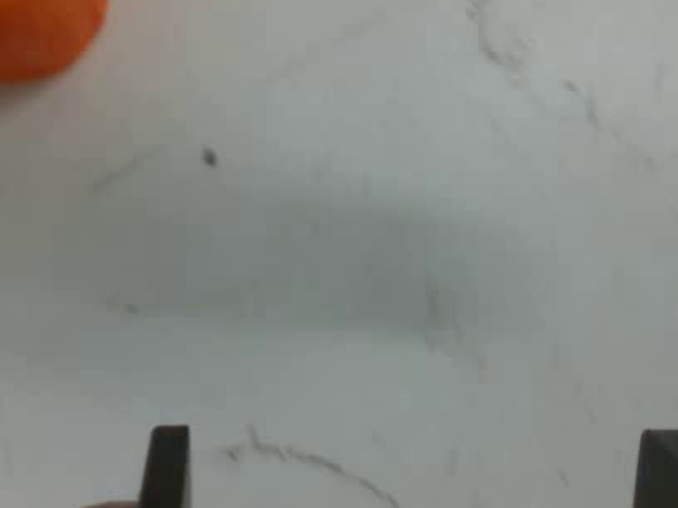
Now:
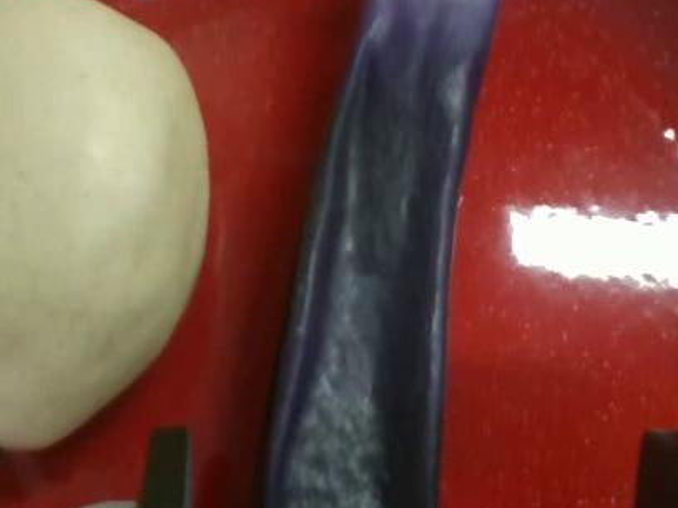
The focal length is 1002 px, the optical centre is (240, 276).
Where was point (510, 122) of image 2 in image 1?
out of view
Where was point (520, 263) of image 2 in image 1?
out of view
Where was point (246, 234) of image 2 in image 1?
out of view
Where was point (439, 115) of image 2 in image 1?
out of view
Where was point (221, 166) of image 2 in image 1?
out of view
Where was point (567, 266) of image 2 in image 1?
out of view
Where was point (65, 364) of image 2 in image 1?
out of view
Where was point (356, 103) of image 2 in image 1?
out of view
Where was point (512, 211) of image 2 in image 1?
out of view
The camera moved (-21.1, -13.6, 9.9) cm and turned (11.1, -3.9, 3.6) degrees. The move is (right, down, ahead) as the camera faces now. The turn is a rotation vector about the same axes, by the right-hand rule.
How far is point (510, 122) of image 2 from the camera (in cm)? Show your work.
Match in image 1: out of view, so can't triangulate
Depth by eye ≈ 24.5 cm
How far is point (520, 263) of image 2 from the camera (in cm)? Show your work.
Match in image 1: out of view, so can't triangulate
Depth by eye ≈ 23.6 cm
